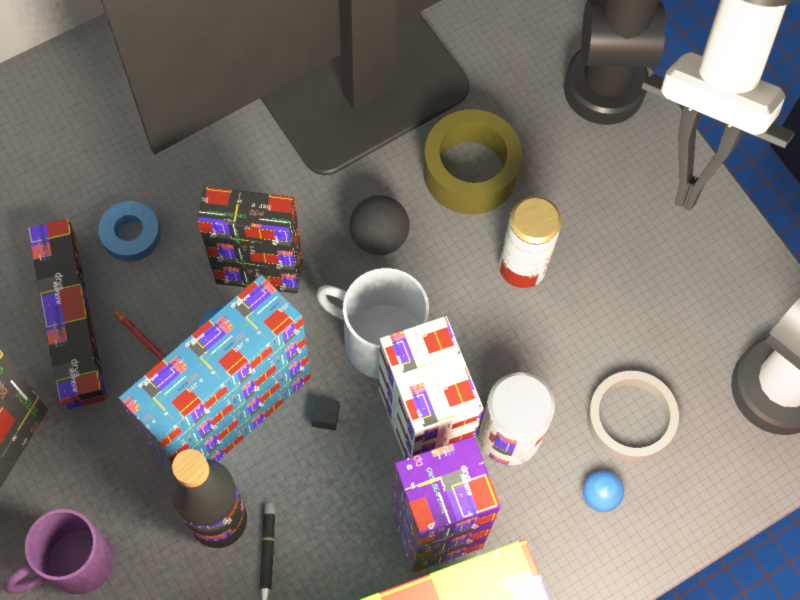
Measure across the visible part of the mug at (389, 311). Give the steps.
Physical size ~ 9.5 cm
Edges: (345, 335), (424, 292)
Size in pixels = sqrt((424 - 345)**2 + (335 - 292)**2) = 90 px
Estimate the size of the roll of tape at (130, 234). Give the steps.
Physical size ~ 6.9 cm
Edges: (120, 203), (139, 259)
Size in pixels = sqrt((139 - 120)**2 + (259 - 203)**2) = 59 px
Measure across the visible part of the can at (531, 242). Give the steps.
Physical size ~ 5.2 cm
Edges: (505, 236), (553, 248)
Size in pixels = sqrt((553 - 505)**2 + (248 - 236)**2) = 49 px
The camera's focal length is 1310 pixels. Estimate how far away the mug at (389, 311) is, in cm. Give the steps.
Distance = focal length * physical size / size in pixels = 1310 * 9.5 / 90 = 138.3 cm
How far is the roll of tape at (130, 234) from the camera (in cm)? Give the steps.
Distance = focal length * physical size / size in pixels = 1310 * 6.9 / 59 = 153.2 cm
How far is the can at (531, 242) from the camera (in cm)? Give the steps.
Distance = focal length * physical size / size in pixels = 1310 * 5.2 / 49 = 139.0 cm
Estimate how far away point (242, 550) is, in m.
1.350
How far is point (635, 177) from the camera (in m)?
1.513
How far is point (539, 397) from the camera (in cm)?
128.8
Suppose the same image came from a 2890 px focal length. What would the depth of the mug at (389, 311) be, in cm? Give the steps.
Distance = focal length * physical size / size in pixels = 2890 * 9.5 / 90 = 305.1 cm
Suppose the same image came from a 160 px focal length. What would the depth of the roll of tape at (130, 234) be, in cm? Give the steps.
Distance = focal length * physical size / size in pixels = 160 * 6.9 / 59 = 18.7 cm
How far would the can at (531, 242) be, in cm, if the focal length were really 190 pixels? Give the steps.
Distance = focal length * physical size / size in pixels = 190 * 5.2 / 49 = 20.2 cm
